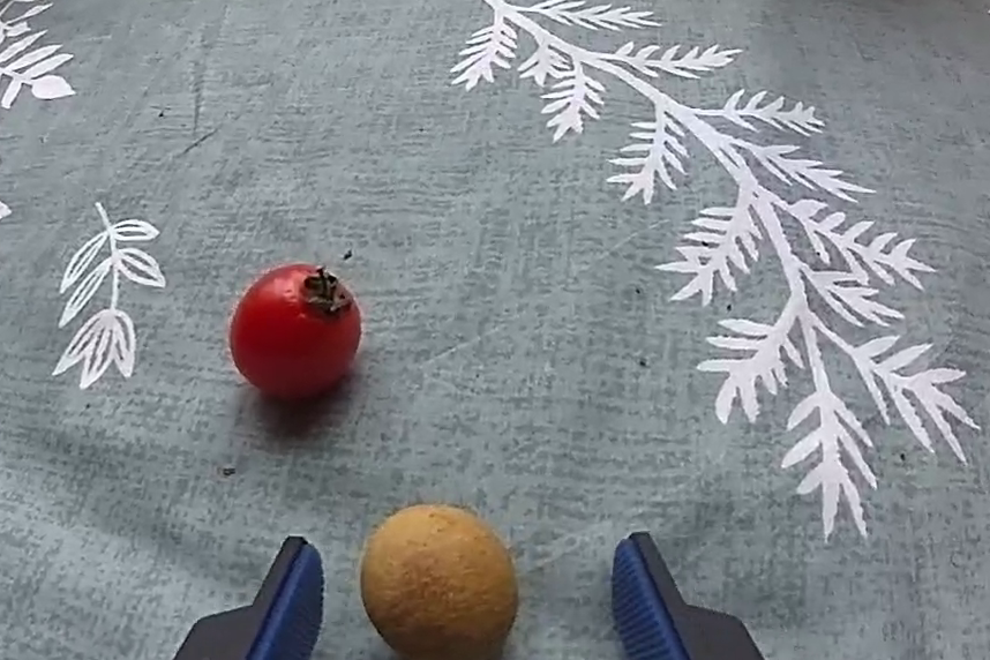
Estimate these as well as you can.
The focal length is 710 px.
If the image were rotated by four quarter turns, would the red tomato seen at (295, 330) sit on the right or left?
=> left
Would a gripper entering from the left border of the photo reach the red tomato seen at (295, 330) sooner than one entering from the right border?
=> yes
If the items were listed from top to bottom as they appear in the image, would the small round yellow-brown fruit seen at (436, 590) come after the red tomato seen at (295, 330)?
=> yes
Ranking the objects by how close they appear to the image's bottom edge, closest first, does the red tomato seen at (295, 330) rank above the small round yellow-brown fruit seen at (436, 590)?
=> no
